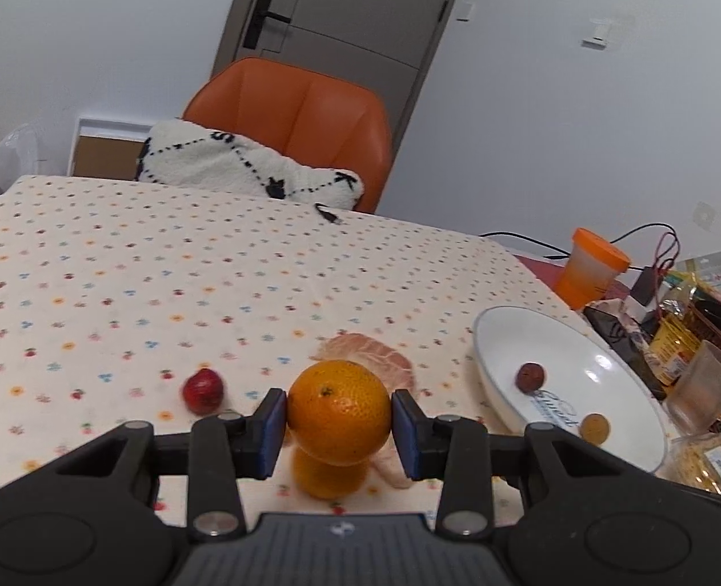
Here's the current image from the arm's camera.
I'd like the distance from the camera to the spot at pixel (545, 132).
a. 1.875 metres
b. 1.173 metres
b
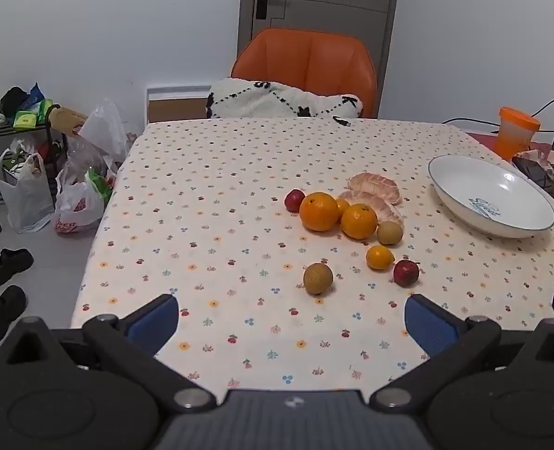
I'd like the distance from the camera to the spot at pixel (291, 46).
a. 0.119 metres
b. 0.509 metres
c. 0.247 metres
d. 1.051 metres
d
